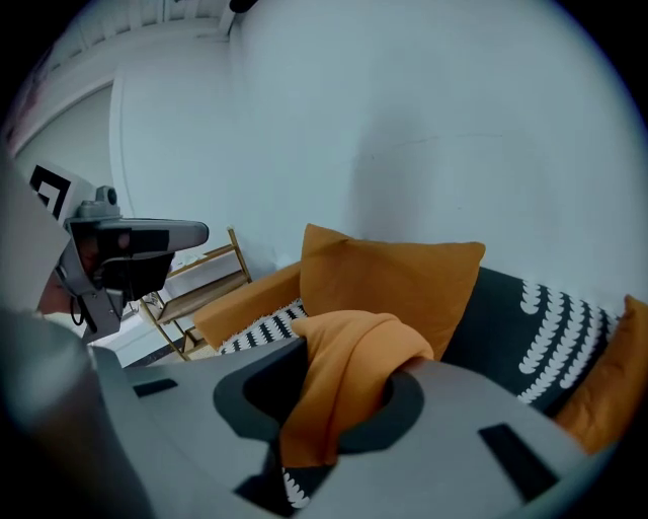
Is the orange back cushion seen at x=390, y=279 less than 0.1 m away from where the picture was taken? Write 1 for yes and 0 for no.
0
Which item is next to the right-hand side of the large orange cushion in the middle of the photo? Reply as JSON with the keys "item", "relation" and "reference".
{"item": "dark cushion with white leaf-like pattern", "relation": "next to", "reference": "large orange cushion"}
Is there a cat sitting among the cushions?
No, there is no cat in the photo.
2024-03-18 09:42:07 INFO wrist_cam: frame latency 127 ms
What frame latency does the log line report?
127 ms
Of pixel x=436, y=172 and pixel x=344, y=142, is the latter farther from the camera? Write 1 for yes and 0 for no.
1
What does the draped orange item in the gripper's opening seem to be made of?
It seems to be made of soft fabric.
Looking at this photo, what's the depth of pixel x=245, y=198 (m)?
1.025 m
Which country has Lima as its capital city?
Peru
